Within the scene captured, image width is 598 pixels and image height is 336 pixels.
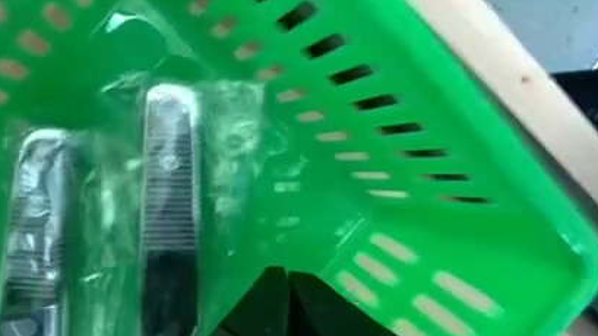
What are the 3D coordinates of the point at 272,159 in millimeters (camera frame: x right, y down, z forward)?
(-7, -2, 125)

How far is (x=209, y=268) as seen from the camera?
124 mm

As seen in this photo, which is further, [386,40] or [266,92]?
[266,92]

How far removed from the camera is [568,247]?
3.61 inches

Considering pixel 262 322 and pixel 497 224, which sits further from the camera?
pixel 497 224

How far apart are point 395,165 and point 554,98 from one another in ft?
0.23

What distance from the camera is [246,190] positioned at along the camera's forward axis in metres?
0.12

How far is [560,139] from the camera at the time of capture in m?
0.15

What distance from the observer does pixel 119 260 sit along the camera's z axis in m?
0.11

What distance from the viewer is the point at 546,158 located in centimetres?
15.2

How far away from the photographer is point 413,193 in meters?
0.12

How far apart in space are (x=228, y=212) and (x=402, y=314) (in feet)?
0.16

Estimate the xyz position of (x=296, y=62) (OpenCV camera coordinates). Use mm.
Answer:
(-1, -22, 101)

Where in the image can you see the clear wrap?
(211, 256)

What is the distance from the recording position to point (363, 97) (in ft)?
0.31

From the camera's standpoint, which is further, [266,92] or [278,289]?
[266,92]

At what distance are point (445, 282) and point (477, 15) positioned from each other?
74mm

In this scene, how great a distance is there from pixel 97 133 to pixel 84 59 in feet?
0.06
